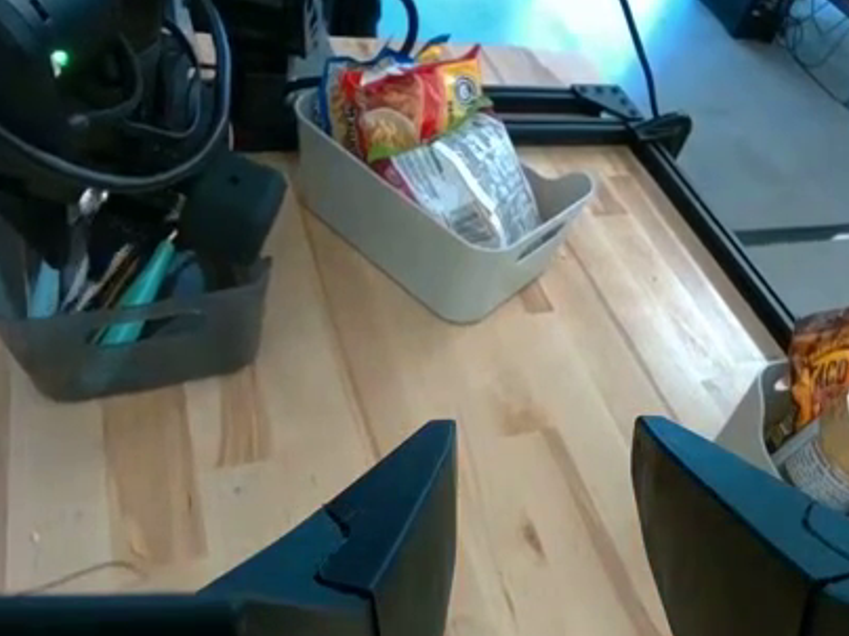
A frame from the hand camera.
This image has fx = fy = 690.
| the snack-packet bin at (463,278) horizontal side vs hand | left |
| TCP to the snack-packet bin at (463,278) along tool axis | 33.9 centimeters |
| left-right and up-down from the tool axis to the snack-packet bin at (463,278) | 3.1 centimeters to the left and 6.4 centimeters down |
